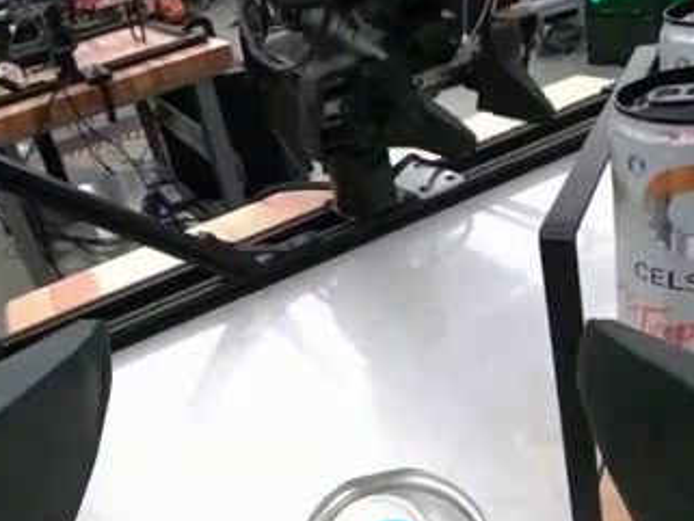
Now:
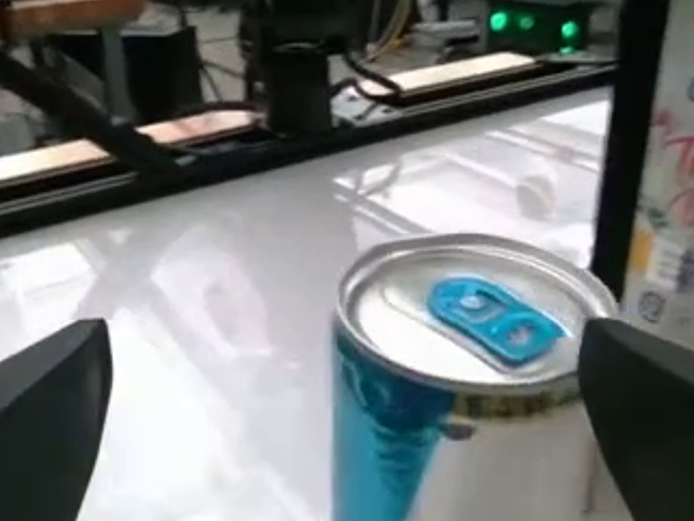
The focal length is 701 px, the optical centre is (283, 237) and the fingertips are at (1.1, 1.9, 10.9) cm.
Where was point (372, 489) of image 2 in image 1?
out of view
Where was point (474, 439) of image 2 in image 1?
out of view
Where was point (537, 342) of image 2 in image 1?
out of view
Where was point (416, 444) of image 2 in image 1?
out of view
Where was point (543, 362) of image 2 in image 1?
out of view
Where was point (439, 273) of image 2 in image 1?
[374, 515]
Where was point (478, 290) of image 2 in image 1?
out of view
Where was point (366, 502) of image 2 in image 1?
out of view
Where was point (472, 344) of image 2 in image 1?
out of view
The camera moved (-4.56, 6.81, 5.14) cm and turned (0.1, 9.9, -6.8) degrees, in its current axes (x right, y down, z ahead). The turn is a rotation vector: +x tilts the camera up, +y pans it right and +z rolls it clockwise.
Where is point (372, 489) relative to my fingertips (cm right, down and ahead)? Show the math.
Same point in image 1: out of view, so can't triangulate
Depth by eye ≈ 12.3 cm
Right of the camera = (x - centre x) * depth / focal length = (372 - 283) * 12.3 / 701 = 1.6 cm
Down from the camera = (y - centre y) * depth / focal length = (489 - 237) * 12.3 / 701 = 4.4 cm
From the fingertips = (right, down, depth) - fingertips = (1.6, 4.4, 12.3) - (1.1, 1.9, 10.9) = (0.5, 2.5, 1.4) cm
If I closed now, would that point be between the fingertips? no
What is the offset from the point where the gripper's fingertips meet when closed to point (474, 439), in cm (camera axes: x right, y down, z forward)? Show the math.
Same point in image 1: out of view, so can't triangulate
Depth by eye ≈ 11.0 cm
Right of the camera = (x - centre x) * depth / focal length = (474 - 283) * 11.0 / 701 = 3.0 cm
Down from the camera = (y - centre y) * depth / focal length = (439 - 237) * 11.0 / 701 = 3.2 cm
From the fingertips = (right, down, depth) - fingertips = (3.0, 3.2, 11.0) - (1.1, 1.9, 10.9) = (1.9, 1.3, 0.1) cm
If I closed now, would that point be between the fingertips? maybe
